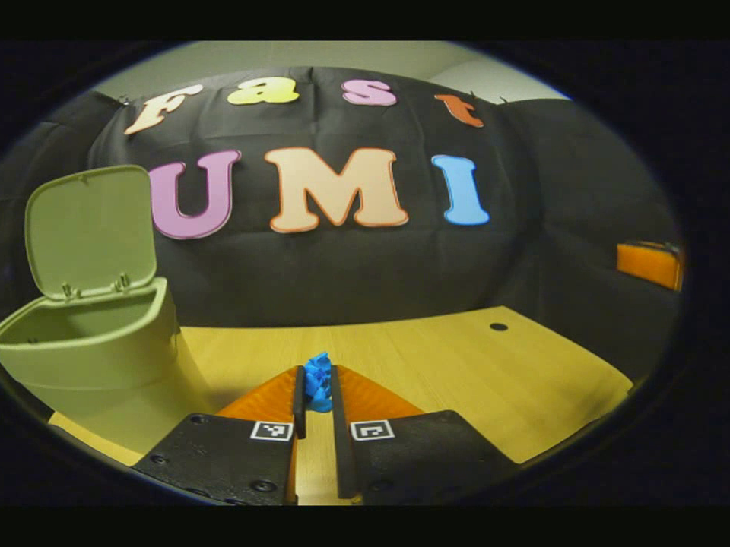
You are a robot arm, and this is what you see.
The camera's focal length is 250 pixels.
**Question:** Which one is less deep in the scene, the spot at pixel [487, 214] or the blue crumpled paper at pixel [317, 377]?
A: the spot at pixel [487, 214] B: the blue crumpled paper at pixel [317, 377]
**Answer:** B

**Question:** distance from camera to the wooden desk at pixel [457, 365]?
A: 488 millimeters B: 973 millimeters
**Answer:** A

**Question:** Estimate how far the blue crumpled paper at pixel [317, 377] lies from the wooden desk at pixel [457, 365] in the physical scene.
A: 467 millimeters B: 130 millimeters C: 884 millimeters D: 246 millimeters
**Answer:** A

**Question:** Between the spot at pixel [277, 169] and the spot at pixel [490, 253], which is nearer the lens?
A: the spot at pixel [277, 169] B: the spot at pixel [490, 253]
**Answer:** A

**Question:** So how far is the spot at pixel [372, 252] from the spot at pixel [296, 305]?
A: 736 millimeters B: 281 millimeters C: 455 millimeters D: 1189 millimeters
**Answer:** B

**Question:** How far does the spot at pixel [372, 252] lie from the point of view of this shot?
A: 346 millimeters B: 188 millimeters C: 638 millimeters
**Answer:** C

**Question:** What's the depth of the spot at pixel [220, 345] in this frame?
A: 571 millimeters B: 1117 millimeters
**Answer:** A

